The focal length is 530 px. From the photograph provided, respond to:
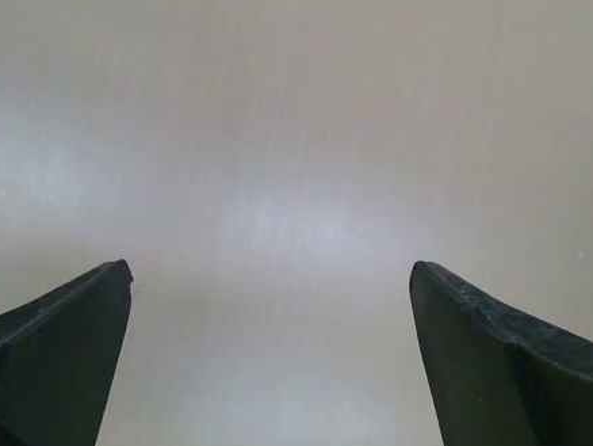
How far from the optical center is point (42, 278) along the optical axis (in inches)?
12.16

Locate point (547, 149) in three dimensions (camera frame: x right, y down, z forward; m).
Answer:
(0.232, -0.068, 0.487)

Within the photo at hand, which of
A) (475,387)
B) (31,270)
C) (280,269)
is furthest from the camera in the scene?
(280,269)

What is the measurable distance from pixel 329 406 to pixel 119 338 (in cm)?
27.6

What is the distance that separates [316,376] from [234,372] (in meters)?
0.062

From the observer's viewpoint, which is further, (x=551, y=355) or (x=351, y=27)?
(x=351, y=27)

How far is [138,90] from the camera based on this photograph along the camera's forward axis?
13.10 inches

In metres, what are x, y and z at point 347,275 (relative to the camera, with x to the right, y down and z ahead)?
(0.037, 0.039, 0.396)

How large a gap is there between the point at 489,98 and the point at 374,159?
13.4 centimetres

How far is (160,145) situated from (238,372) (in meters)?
0.161

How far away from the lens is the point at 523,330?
92 millimetres

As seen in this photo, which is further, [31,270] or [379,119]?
[379,119]

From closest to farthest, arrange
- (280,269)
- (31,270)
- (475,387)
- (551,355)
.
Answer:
(551,355) < (475,387) < (31,270) < (280,269)

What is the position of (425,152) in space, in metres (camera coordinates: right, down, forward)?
(0.104, -0.058, 0.428)

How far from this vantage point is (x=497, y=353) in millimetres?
89

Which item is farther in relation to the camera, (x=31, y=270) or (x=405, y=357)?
(x=405, y=357)

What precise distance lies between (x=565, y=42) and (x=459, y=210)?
0.213 meters

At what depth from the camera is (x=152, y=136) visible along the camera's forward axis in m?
0.336

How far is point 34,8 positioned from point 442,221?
1.079 feet

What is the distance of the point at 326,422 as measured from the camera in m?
0.387

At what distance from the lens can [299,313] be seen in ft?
1.246

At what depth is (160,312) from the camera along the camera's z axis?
0.339 m

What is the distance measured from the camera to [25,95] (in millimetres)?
305
